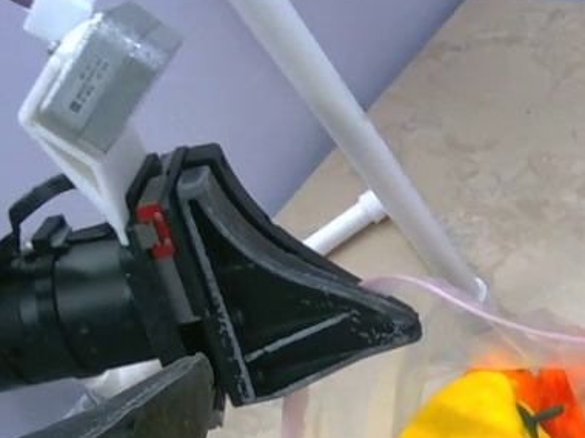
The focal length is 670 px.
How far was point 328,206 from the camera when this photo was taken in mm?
779

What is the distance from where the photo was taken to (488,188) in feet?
2.180

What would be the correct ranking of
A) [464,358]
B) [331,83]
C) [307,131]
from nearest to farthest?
[464,358] → [331,83] → [307,131]

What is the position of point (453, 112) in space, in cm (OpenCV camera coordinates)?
(18.7, -12.3, 76.4)

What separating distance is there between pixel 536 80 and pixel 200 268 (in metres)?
0.585

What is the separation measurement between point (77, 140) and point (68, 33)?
3.3cm

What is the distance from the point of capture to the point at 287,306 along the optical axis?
0.278 m

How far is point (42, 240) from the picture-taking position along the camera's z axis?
27.4 cm

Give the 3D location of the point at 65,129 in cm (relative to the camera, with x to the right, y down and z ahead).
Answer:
(-6.9, -2.7, 22.6)

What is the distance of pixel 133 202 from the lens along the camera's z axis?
0.811 ft

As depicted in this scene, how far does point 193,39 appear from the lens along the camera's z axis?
0.736m

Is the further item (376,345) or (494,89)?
(494,89)

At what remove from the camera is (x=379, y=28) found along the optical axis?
86.4cm

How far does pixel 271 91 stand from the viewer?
2.644 ft

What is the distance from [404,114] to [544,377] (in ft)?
1.769

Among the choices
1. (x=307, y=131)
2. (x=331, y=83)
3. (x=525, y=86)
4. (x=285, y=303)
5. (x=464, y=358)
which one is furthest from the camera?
(x=307, y=131)

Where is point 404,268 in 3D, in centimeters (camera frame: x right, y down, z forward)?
(11.2, 4.9, 65.9)

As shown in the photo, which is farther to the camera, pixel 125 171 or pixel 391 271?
pixel 391 271

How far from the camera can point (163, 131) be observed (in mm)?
748

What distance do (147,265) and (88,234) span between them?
0.039 meters

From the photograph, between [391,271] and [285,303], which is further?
[391,271]

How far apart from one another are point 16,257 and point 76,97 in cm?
8.3

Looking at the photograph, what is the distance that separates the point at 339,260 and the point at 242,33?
272 millimetres
